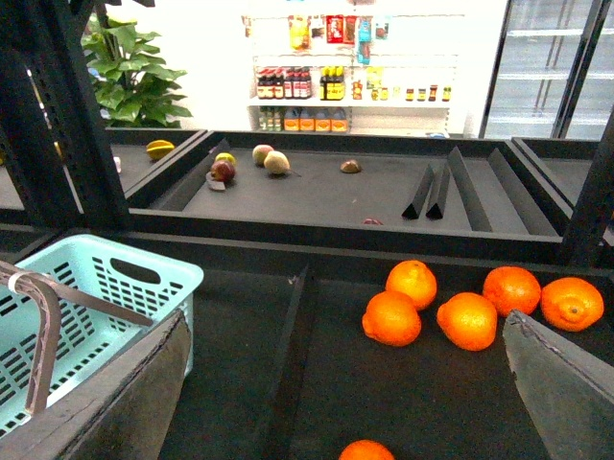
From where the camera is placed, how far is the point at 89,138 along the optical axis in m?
0.79

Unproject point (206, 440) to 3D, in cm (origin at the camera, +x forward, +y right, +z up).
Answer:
(51.3, -13.7, -27.9)

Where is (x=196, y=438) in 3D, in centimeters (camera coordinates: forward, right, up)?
(51.6, -15.2, -27.8)

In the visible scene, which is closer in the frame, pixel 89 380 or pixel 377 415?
pixel 89 380

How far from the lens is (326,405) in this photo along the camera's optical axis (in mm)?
553

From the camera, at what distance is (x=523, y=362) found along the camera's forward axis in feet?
0.30

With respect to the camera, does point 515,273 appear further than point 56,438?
Yes

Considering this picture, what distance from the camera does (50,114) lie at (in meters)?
0.77

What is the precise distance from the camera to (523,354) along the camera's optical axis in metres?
0.09

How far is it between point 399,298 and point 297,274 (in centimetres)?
23.9

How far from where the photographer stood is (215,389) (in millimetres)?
582

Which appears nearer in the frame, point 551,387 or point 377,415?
point 551,387

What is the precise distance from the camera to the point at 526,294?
2.056 ft

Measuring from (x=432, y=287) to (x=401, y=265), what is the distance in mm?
67

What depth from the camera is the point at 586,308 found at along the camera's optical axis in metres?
0.60

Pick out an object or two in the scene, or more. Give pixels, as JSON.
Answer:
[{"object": "basket", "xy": [106, 278]}]

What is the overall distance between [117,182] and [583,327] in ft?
3.12
